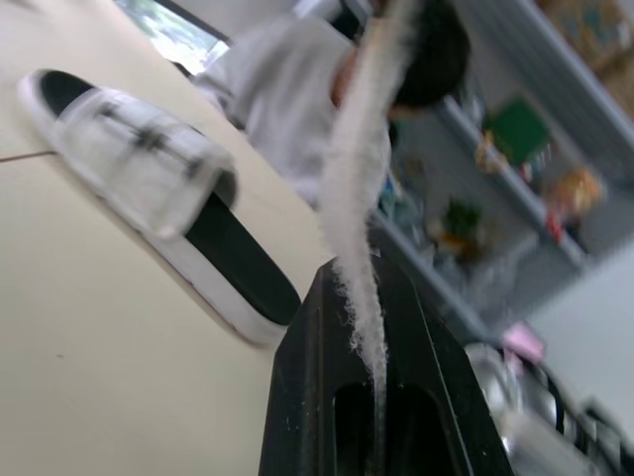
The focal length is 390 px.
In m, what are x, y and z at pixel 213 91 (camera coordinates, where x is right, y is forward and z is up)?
(-0.238, 0.867, 0.326)

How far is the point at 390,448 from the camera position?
6.0 cm

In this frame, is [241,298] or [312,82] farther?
[312,82]

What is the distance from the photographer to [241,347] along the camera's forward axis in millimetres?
278

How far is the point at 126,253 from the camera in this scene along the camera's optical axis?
0.248 meters

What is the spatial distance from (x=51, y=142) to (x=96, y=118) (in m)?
0.037

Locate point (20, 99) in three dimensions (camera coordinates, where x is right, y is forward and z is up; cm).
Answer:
(-20.5, 26.3, 9.4)

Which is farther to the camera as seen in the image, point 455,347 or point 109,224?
point 109,224

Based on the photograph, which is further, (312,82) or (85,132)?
(312,82)

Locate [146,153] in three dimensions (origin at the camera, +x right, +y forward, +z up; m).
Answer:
(-0.114, 0.254, 0.055)

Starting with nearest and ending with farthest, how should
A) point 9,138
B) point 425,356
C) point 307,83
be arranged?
point 425,356 → point 9,138 → point 307,83

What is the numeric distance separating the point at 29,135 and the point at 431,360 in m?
0.292

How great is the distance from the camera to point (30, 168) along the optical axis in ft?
0.760

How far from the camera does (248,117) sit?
89.3 cm

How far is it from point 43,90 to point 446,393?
1.029ft

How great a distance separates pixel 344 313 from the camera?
0.214ft

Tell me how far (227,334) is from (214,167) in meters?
0.118

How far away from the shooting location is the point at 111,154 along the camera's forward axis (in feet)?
0.812

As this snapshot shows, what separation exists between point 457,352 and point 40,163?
0.895 feet

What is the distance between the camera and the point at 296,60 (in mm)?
884

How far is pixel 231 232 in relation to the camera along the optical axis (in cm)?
31.5

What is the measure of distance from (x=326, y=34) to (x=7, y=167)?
82.2 cm

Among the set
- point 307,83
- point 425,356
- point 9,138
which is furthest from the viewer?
point 307,83
